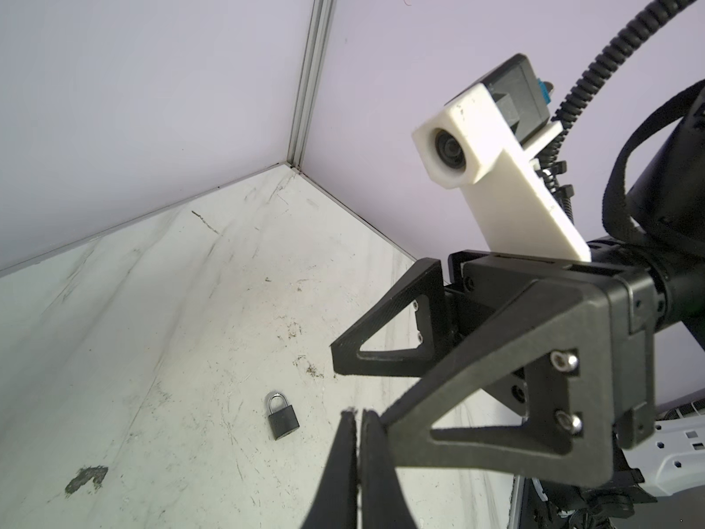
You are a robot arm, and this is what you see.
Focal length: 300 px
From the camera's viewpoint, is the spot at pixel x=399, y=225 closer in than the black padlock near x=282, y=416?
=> no
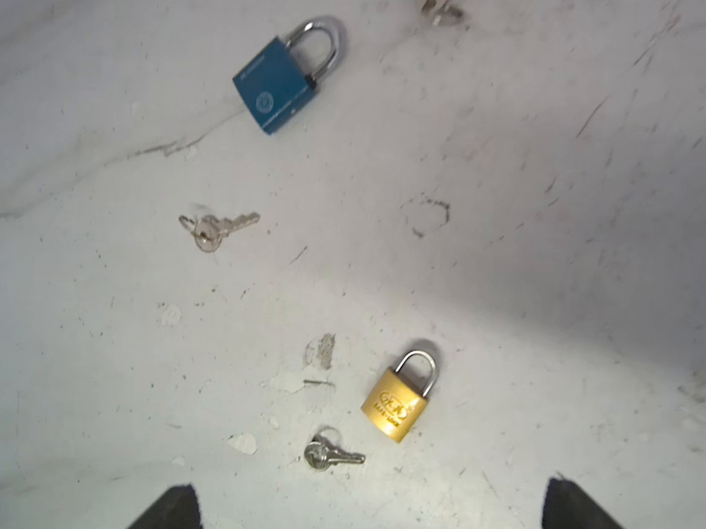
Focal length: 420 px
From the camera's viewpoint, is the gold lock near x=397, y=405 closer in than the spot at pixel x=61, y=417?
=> yes
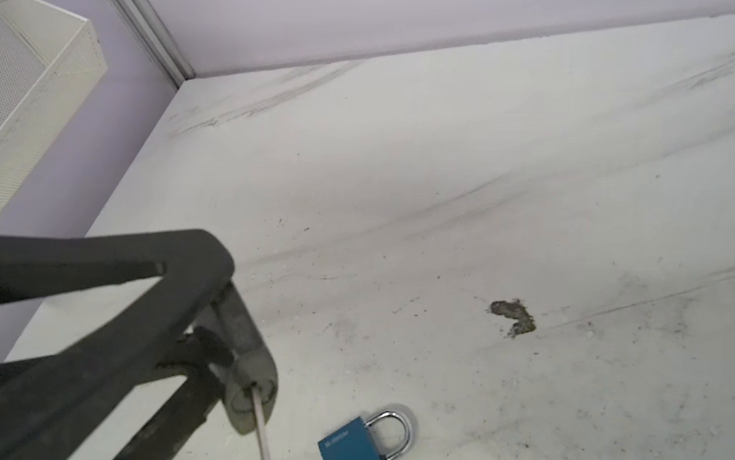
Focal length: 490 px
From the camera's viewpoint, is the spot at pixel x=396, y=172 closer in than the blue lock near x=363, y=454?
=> no
